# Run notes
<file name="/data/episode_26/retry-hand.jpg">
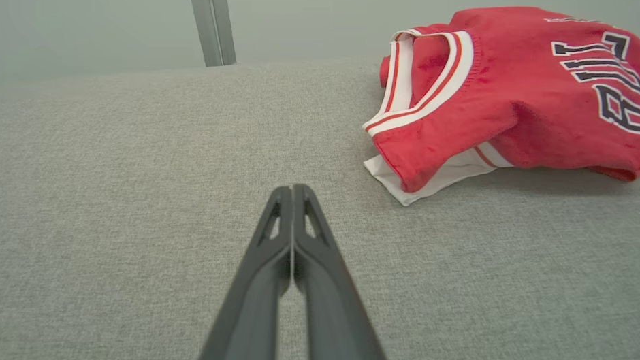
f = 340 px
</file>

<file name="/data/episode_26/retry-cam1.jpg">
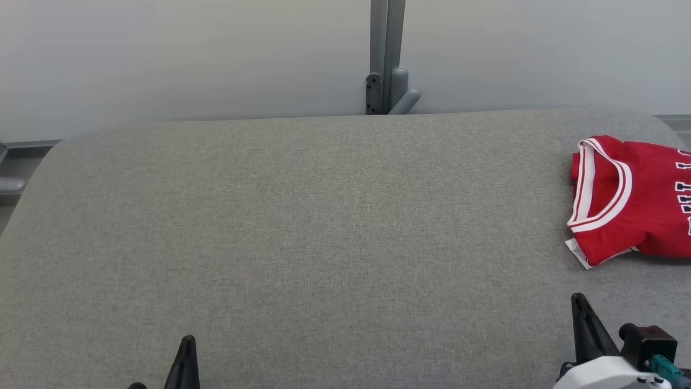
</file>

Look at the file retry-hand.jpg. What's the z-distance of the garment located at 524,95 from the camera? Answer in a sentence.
The estimated depth of the garment located at 524,95 from the camera is 0.211 m.
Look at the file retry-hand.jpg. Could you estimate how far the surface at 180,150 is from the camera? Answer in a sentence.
The distance from the camera to the surface at 180,150 is 0.260 m.
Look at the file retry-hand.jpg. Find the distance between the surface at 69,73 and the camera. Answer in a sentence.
As far as I can tell, the surface at 69,73 is 0.623 m from the camera.
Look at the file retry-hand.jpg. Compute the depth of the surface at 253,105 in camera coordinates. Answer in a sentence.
The surface at 253,105 lies at roughly 0.315 m from the camera.
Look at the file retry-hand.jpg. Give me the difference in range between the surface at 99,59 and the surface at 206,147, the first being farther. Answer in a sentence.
The additional distance from the camera to the surface at 99,59, beyond the surface at 206,147, is 0.352 m.
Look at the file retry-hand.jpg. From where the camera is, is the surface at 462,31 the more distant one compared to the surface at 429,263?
yes
